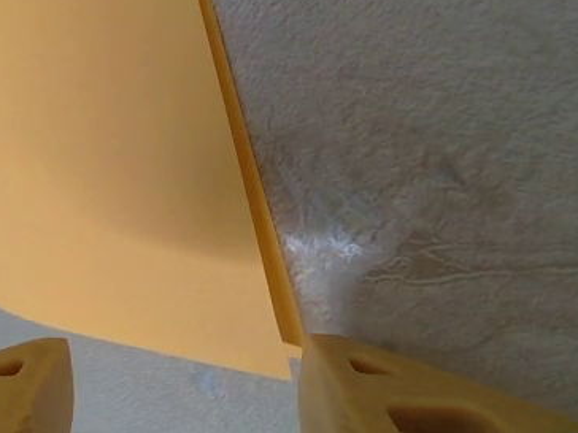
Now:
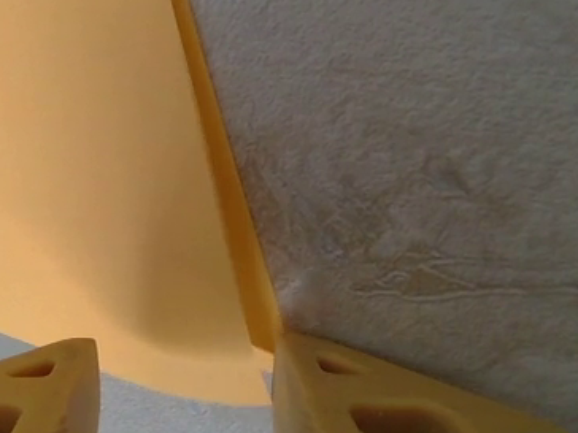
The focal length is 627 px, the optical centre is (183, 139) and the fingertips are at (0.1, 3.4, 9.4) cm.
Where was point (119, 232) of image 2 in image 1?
[147, 225]
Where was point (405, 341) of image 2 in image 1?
[408, 322]
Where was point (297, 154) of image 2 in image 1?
[311, 152]
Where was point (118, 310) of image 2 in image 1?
[150, 297]
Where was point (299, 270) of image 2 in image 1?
[312, 257]
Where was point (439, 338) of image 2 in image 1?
[438, 318]
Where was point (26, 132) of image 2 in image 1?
[61, 134]
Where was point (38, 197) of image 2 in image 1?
[71, 194]
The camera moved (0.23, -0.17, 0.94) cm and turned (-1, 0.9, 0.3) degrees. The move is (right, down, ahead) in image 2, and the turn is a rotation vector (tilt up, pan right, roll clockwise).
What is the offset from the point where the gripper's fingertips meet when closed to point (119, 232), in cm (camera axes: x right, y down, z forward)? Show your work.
Match in image 1: (147, 225)
Lens distortion: small
Without the rotation = (147, 225) rotated by (1, -0.9, -0.3) degrees = (138, 214)
Shift in x = 138 - 119 = 19 px
Pixels from centre = 138 - 183 = -45 px
Depth = (focal length · move right - pixels from centre · move ahead) / shift = (627 · 0.23 - (-45) · 0.94) / 19 = (144.21 - (-42.3)) / 19 = 186.51 / 19 = 9.8 cm
Right of the camera = (x - centre x) · depth / focal length = (119 - 183) · 9.8 / 627 = -1.0 cm
Down from the camera = (y - centre y) · depth / focal length = (232 - 139) · 9.8 / 627 = 1.5 cm
From the fingertips = (right, down, depth) - fingertips = (-1.0, 1.5, 9.8) - (0.1, 3.4, 9.4) = (-1.1, -1.9, 0.4) cm
Is that point where the fingertips would close? maybe
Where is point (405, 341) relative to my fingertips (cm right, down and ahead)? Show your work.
Match in image 1: (408, 322)
Lens distortion: small
Without the rotation = (408, 322) rotated by (1, -0.9, -0.3) degrees = (397, 308)
Shift in y = 308 - 341 = -33 px
Pixels from centre = 308 - 139 = 169 px
Depth = (focal length · move down - pixels from centre · move ahead) / shift = (627 · (-0.17) - 169 · 0.94) / (-33) = (-106.59 - 158.86) / (-33) = -265.45 / (-33) = 8.0 cm
Right of the camera = (x - centre x) · depth / focal length = (405 - 183) · 8.0 / 627 = 2.8 cm
Down from the camera = (y - centre y) · depth / focal length = (341 - 139) · 8.0 / 627 = 2.6 cm
From the fingertips = (right, down, depth) - fingertips = (2.8, 2.6, 8.0) - (0.1, 3.4, 9.4) = (2.7, -0.8, -1.4) cm
Is that point where the fingertips would close? maybe
